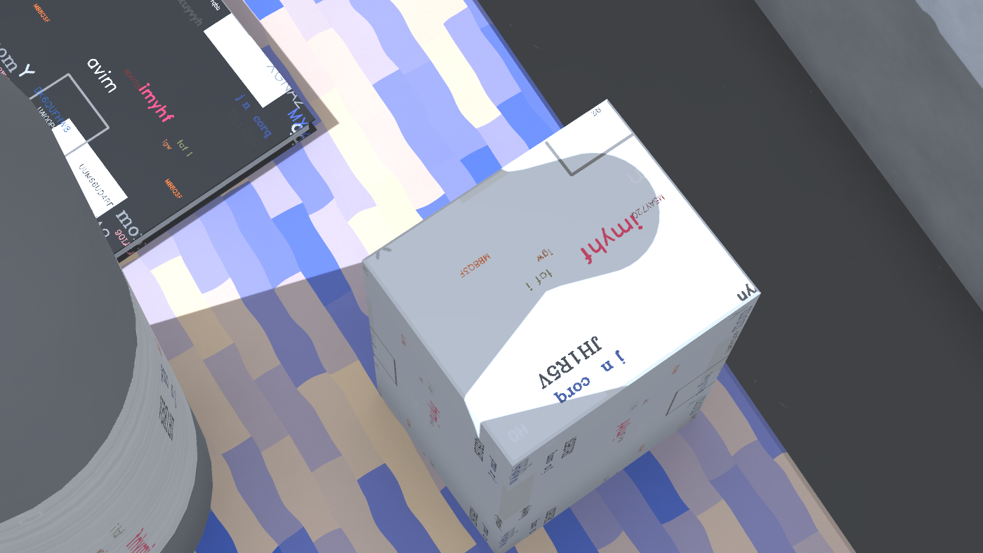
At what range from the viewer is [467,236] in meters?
0.48

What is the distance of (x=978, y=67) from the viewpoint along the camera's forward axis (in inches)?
42.92

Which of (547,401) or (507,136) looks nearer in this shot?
(547,401)

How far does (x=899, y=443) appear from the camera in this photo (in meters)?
1.23

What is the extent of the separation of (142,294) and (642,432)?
0.559ft

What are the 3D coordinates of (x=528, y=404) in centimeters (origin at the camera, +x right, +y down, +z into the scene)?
(0.9, 3.2, 46.6)

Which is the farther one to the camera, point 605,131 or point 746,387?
point 746,387

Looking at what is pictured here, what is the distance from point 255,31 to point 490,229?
0.622 feet

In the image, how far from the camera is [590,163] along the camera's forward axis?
487 millimetres

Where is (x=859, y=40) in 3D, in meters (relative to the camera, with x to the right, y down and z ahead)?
(0.236, -0.151, 1.212)

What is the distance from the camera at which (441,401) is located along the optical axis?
1.633 feet

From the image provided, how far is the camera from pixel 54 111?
0.62 metres

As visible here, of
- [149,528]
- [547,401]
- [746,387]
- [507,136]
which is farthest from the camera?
[746,387]

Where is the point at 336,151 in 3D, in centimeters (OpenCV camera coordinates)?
(-5.1, -4.1, 62.4)

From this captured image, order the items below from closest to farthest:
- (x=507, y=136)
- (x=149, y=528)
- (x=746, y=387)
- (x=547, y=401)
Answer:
(x=547, y=401) < (x=149, y=528) < (x=507, y=136) < (x=746, y=387)

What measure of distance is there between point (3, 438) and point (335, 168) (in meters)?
0.26

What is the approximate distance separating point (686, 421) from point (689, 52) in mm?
754

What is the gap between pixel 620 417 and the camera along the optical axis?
503 millimetres

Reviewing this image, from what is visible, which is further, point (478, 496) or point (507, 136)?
point (507, 136)

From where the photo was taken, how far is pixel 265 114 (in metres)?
0.62

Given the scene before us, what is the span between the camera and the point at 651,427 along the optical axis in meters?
0.56

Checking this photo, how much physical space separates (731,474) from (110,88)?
23.7 centimetres
